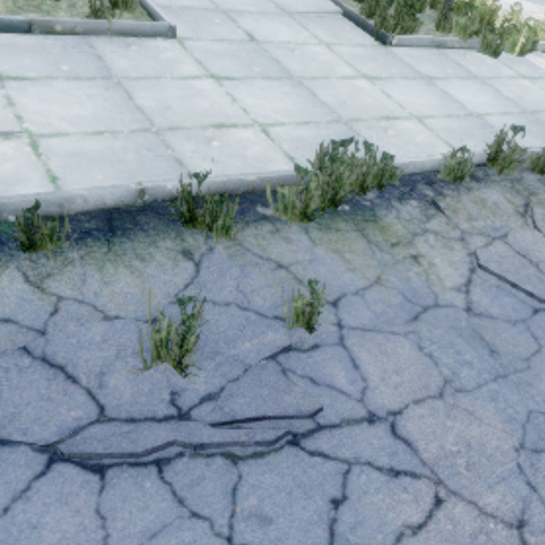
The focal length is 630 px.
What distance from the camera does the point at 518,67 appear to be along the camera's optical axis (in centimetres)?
945

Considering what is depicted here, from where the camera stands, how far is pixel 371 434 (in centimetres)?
344

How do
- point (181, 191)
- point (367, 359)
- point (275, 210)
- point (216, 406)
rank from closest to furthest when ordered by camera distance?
point (216, 406) < point (367, 359) < point (181, 191) < point (275, 210)

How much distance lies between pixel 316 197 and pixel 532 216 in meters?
2.28

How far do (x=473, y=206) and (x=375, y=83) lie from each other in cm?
271

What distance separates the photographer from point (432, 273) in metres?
4.77

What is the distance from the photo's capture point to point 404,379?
12.5ft

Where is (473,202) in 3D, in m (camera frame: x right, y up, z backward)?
(1.89, 0.64, -5.68)

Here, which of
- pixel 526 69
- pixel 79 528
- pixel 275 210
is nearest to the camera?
pixel 79 528

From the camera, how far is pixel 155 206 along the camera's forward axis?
4.84 m

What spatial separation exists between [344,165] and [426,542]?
3266 mm

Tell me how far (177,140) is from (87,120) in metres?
0.74

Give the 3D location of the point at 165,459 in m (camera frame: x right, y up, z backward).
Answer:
(-0.51, -0.93, -3.14)

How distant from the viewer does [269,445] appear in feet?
10.6

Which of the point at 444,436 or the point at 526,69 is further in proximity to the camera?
the point at 526,69

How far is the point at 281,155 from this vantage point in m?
5.80

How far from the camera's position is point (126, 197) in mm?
4714

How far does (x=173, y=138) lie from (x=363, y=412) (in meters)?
3.19

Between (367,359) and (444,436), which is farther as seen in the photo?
(367,359)

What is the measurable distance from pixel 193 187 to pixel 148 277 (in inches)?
40.0

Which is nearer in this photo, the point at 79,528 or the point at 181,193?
the point at 79,528

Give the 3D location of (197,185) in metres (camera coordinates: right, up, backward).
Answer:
(-0.53, 0.64, -4.94)

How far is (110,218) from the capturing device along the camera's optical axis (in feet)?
15.2
